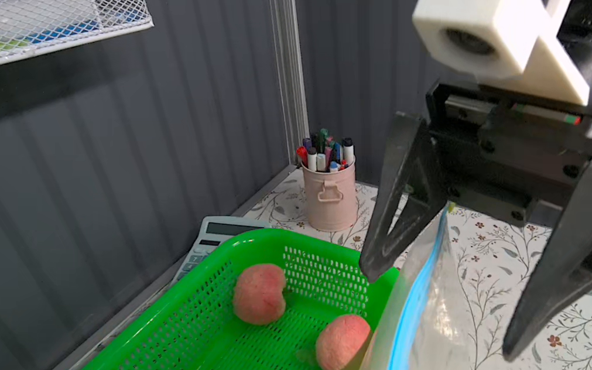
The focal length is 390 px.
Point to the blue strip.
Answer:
(409, 325)

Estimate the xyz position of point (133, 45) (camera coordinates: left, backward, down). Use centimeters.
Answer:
(20.1, -60.4, -16.7)

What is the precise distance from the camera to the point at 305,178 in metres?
0.69

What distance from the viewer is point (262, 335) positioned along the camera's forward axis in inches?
21.42

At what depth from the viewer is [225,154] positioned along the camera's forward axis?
0.78m

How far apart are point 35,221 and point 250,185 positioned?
1.246 ft

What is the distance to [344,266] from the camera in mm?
519

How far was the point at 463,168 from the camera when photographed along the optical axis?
196 mm

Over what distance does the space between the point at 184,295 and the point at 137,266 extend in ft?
0.62

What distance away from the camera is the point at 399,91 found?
0.76 metres

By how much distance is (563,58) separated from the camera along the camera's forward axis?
5.20 inches

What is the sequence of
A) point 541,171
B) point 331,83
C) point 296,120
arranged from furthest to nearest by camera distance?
1. point 296,120
2. point 331,83
3. point 541,171

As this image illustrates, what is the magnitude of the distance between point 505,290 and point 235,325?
1.310ft

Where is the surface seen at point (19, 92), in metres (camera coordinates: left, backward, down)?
(0.276, -0.505, -0.086)

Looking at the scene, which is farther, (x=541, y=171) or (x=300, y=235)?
(x=300, y=235)

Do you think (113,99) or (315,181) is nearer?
(113,99)

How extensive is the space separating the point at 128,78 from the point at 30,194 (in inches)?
7.06

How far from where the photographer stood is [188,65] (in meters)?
0.68
